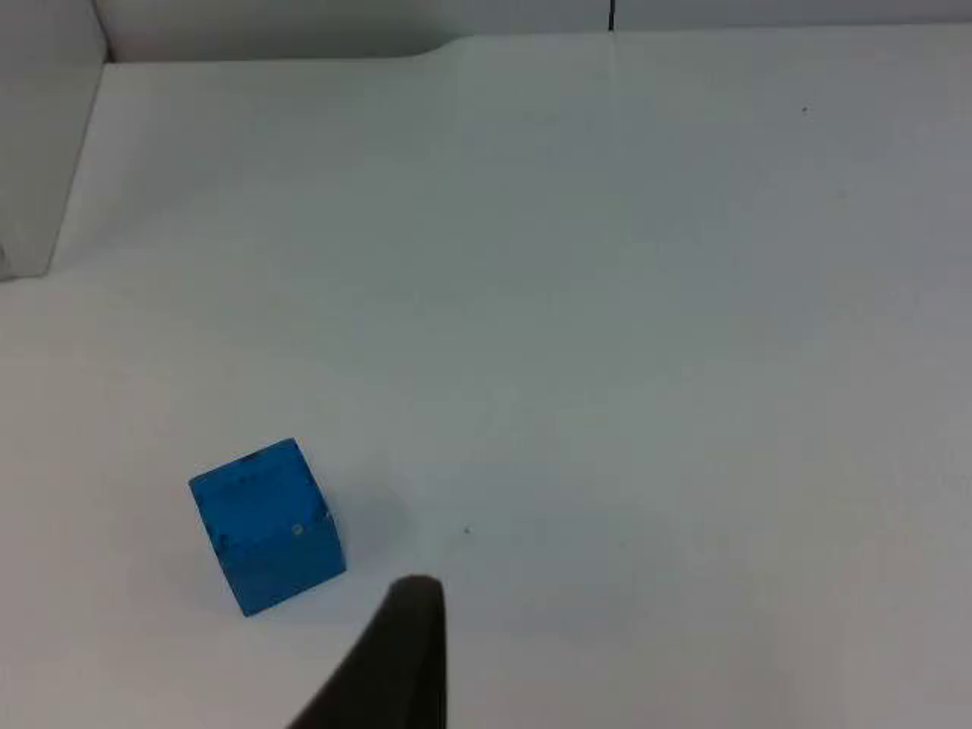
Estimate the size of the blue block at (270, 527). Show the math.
Real size ≈ 6.8 cm
Edges: (240, 457), (298, 592)
Apparent size = √((298 - 240)² + (592 - 457)²) = 147 px
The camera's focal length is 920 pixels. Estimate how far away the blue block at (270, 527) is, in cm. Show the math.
Depth = focal length × real size / apparent size = 920 × 6.8 / 147 = 42.6 cm
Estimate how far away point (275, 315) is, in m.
0.548
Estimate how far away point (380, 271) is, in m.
0.569
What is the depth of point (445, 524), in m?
0.453
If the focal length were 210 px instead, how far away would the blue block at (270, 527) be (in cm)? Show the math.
Depth = focal length × real size / apparent size = 210 × 6.8 / 147 = 9.7 cm
